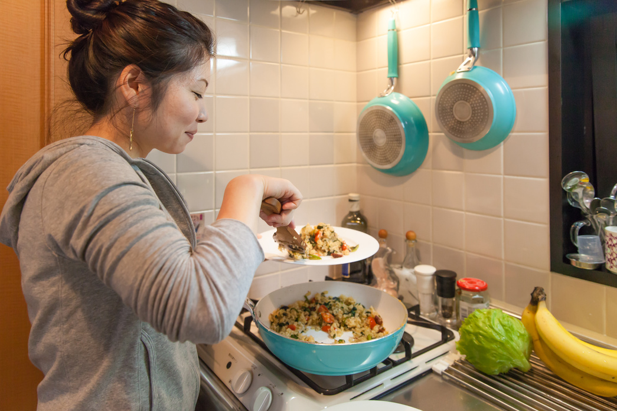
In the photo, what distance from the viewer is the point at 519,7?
107cm

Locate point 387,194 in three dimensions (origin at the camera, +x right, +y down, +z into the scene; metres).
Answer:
(0.30, -0.04, 1.52)

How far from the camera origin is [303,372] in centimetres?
94

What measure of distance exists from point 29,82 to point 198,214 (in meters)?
0.57

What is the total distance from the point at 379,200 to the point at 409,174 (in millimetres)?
174

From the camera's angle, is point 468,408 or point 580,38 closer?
point 468,408

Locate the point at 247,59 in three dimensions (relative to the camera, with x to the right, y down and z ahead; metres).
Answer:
(-0.20, -0.48, 1.32)

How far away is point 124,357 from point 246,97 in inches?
36.2

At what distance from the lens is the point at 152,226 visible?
19.5 inches

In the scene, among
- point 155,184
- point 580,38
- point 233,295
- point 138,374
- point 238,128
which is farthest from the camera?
point 238,128

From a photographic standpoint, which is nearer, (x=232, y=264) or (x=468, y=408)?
(x=232, y=264)

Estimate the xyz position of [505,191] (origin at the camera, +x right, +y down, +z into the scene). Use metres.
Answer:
(0.56, -0.04, 1.15)

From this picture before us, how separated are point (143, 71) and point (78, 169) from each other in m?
0.22

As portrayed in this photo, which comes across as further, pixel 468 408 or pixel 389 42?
pixel 389 42

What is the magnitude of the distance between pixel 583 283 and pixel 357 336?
59cm

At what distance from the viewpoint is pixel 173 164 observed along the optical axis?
47.9 inches

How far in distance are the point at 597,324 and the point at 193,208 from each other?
115cm

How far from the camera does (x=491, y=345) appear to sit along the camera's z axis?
89cm

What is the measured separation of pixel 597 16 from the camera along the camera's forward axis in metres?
1.00

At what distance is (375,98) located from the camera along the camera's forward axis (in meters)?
1.43

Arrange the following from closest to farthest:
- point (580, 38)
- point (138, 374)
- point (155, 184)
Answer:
point (138, 374)
point (155, 184)
point (580, 38)

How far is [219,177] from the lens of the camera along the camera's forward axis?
1304 mm

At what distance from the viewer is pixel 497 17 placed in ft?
3.66
